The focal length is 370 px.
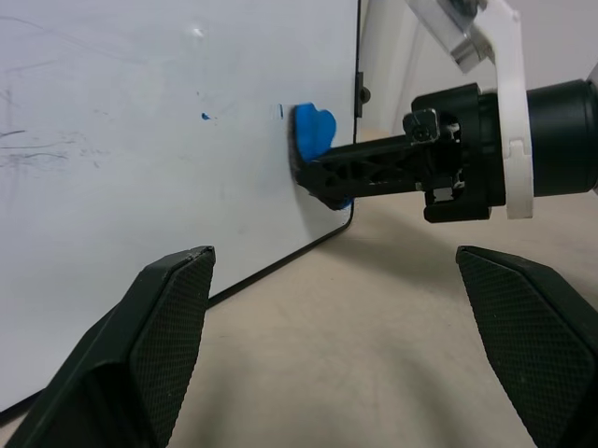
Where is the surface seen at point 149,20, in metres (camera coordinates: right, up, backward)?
(-0.050, 0.069, -0.122)

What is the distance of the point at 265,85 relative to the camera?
0.169 metres

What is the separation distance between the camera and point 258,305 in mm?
184

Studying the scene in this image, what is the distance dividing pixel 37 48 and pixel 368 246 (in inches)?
7.96

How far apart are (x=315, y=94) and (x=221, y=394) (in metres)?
0.151

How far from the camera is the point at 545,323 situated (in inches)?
2.65

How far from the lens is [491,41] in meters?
0.148

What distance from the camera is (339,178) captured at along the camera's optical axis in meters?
0.188

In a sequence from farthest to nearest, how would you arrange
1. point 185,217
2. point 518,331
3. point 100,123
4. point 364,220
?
point 364,220
point 185,217
point 100,123
point 518,331

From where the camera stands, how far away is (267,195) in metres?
0.186

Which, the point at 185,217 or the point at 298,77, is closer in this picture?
the point at 185,217

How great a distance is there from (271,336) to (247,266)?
40 millimetres

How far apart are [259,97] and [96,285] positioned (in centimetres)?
10.3

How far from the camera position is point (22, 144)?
0.102 meters

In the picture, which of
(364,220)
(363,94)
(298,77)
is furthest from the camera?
(364,220)

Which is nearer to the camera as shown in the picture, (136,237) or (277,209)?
(136,237)

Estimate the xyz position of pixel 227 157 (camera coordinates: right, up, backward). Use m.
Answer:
(-0.031, 0.030, -0.159)

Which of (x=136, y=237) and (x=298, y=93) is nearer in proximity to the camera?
(x=136, y=237)

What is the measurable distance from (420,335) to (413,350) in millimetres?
12

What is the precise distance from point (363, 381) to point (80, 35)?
0.156m

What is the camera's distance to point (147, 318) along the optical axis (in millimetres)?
65

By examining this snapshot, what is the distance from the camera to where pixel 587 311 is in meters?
0.065

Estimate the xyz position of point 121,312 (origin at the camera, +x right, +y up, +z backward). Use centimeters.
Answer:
(-3.2, -1.6, -6.6)
